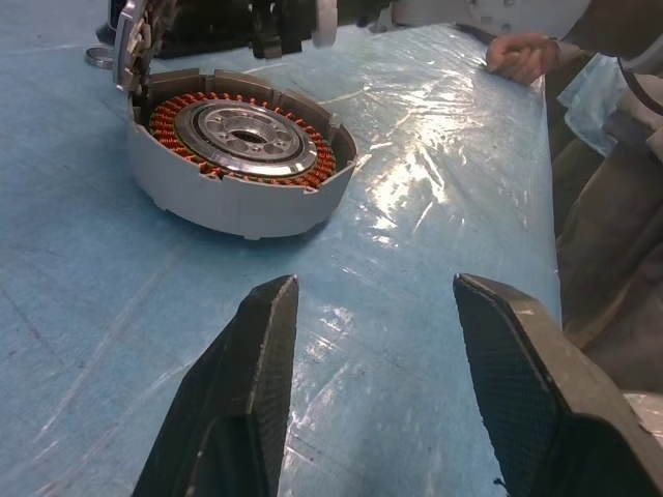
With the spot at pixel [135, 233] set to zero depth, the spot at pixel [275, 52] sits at fifty-eight millimetres.
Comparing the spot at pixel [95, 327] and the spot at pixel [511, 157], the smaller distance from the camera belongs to the spot at pixel [95, 327].
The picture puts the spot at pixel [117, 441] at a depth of one hundred one millimetres.
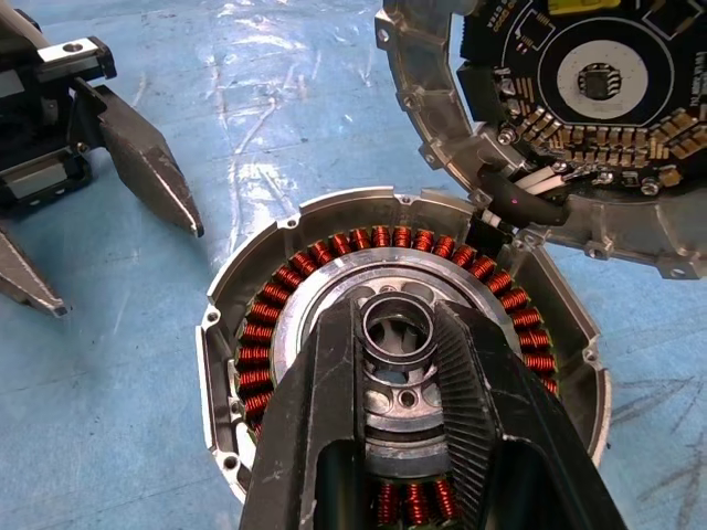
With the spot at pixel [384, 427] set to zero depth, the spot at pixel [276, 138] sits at one hundred fifteen millimetres.
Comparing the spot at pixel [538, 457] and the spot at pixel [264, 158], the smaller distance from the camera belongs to the spot at pixel [538, 457].
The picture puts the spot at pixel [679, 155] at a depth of eighty-one millimetres.
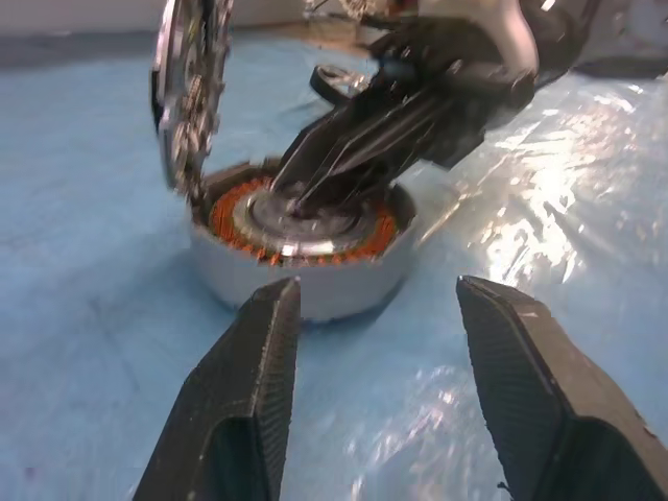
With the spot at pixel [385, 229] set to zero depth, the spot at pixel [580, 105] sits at three hundred four millimetres.
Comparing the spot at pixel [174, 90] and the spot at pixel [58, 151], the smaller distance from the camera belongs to the spot at pixel [174, 90].
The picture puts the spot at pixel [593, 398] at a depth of sixty-two millimetres.
